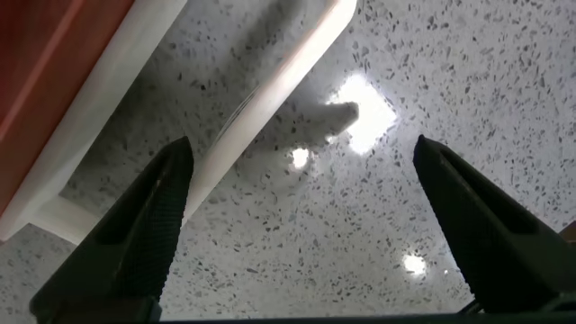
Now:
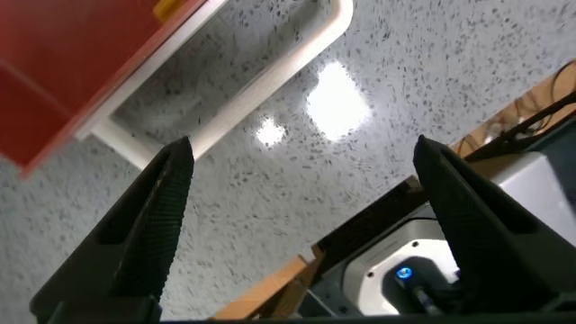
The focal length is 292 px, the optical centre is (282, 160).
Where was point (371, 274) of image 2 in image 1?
out of view
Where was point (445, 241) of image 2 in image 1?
hidden
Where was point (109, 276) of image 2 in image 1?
on the gripper
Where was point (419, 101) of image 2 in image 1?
[530, 188]
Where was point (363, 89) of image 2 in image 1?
hidden
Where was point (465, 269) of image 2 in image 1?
on the gripper
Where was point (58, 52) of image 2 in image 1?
hidden
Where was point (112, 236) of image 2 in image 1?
on the gripper
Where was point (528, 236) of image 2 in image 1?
on the gripper
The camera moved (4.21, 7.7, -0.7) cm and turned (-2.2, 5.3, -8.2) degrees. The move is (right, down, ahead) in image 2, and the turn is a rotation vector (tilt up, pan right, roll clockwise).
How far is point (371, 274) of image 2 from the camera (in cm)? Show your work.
Same point in image 1: out of view, so can't triangulate
Depth ≈ 32.6 cm
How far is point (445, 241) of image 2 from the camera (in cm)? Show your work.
Same point in image 1: hidden, so can't triangulate
Depth ≈ 32.0 cm
